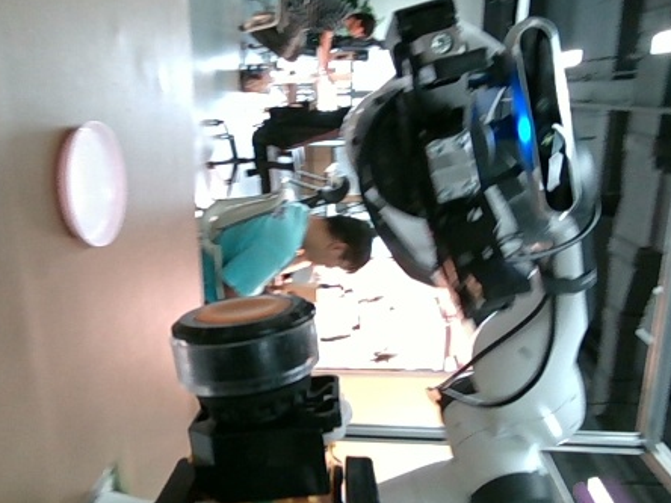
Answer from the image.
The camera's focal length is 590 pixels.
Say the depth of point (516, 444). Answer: approx. 22.6 in
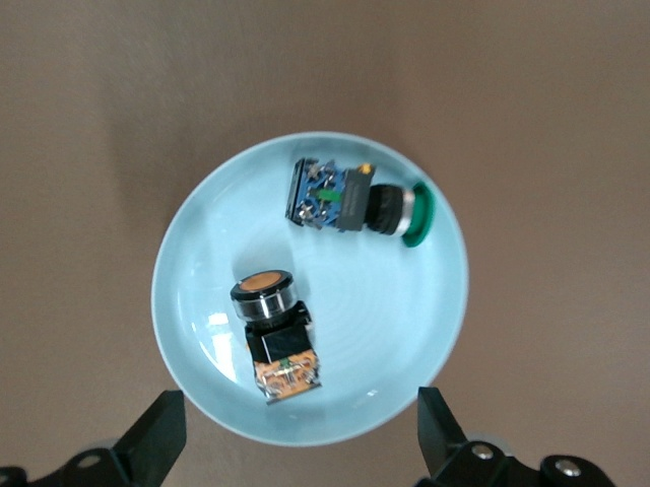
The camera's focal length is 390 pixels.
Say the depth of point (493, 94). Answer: approx. 10.0 in
